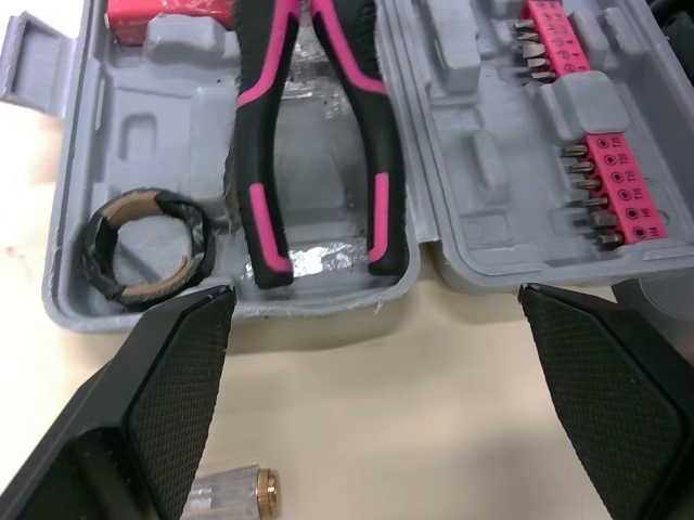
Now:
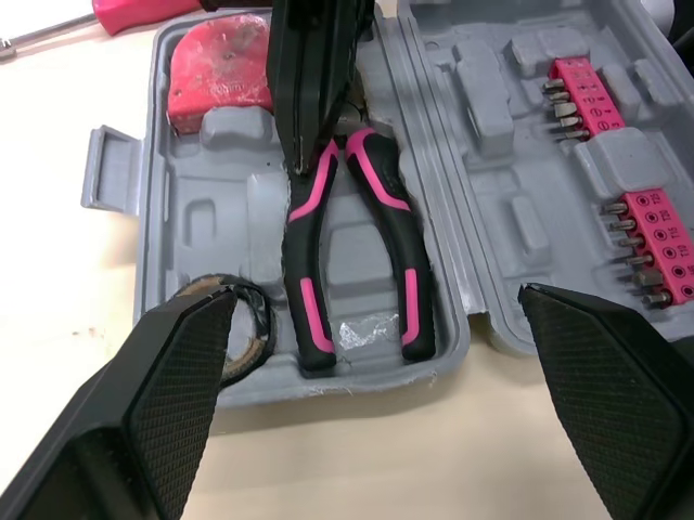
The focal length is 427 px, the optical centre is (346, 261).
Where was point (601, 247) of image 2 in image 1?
[559, 189]
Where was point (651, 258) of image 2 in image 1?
[606, 200]
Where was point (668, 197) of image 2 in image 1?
[627, 142]
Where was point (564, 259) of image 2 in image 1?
[522, 196]
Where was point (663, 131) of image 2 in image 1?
[626, 83]
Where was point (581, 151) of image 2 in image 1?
[546, 91]
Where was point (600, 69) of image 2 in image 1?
[571, 14]
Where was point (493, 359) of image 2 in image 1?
[444, 293]
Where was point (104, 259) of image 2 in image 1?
[32, 174]
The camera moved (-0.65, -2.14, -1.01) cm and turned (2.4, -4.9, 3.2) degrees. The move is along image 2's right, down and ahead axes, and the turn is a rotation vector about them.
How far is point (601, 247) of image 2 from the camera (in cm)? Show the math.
In image 1: (559, 189)
Lens distortion: small
With the camera's turn undone = (559, 189) rotated by (-2.4, 4.9, -3.2) degrees = (601, 191)
Parallax in y = 191 - 247 = -56 px
Pixels from centre = 191 - 261 = -70 px
Depth = (focal length · move down - pixels from centre · move ahead) / parallax = (427 · (-2.14) - (-70) · (-1.01)) / (-56) = (-913.78 - 70.7) / (-56) = -984.48 / (-56) = 17.6 cm
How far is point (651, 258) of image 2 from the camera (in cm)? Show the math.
In image 1: (606, 200)
Lens distortion: small
With the camera's turn undone = (606, 200) rotated by (-2.4, 4.9, -3.2) degrees = (654, 199)
Parallax in y = 199 - 258 = -59 px
Pixels from centre = 199 - 261 = -62 px
Depth = (focal length · move down - pixels from centre · move ahead) / parallax = (427 · (-2.14) - (-62) · (-1.01)) / (-59) = (-913.78 - 62.62) / (-59) = -976.4 / (-59) = 16.5 cm
